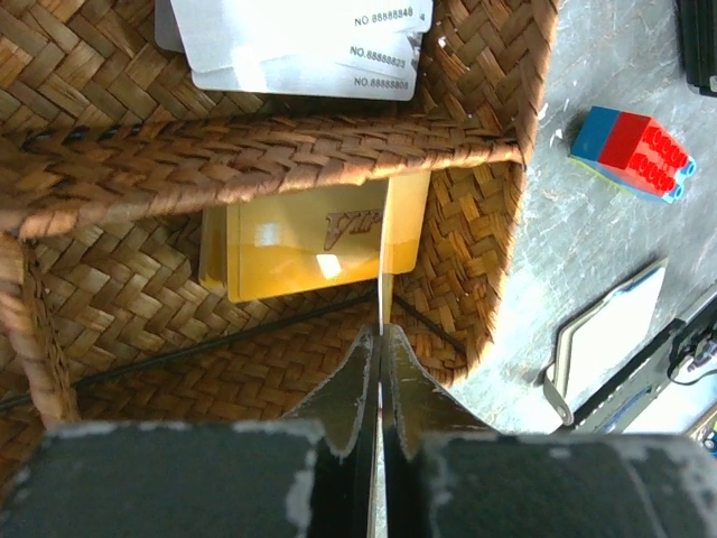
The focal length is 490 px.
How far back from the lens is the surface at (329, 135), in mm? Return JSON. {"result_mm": 160}
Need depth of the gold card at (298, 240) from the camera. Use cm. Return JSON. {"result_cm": 19.0}
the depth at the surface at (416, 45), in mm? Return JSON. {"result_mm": 182}
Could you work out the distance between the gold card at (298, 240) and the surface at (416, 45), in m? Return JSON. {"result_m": 0.086}
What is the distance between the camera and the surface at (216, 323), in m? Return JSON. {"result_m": 0.217}
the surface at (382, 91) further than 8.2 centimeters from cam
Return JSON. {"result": true}
